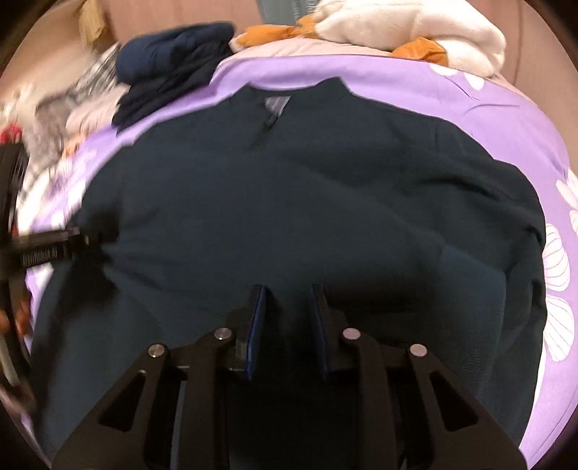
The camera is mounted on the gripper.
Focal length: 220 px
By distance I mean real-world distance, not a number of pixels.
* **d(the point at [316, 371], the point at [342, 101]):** 11.4 inches
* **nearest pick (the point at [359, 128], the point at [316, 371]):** the point at [316, 371]
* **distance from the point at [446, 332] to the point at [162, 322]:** 6.9 inches
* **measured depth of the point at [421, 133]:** 7.4 inches
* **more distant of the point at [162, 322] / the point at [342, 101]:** the point at [342, 101]
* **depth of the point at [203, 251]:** 5.7 inches
